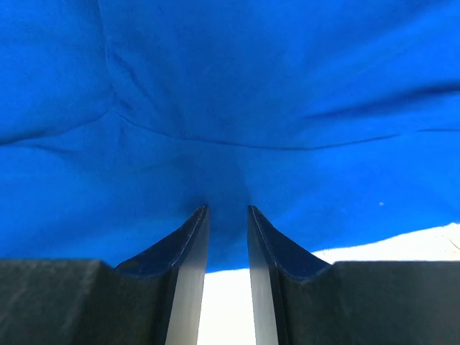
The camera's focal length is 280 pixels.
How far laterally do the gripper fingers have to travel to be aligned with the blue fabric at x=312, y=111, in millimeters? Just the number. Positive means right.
40
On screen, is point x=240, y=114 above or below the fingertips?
above
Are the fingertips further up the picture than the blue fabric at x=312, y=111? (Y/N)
N
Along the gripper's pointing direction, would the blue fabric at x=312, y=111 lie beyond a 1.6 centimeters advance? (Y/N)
Y
